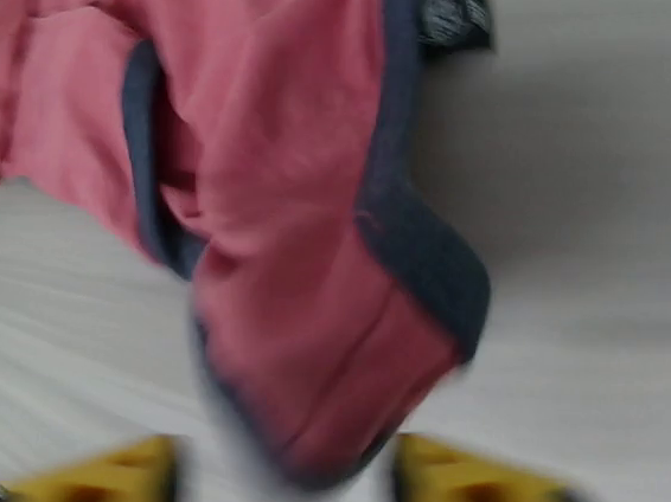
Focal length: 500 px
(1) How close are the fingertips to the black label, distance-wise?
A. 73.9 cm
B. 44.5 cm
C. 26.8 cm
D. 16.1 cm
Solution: D. 16.1 cm
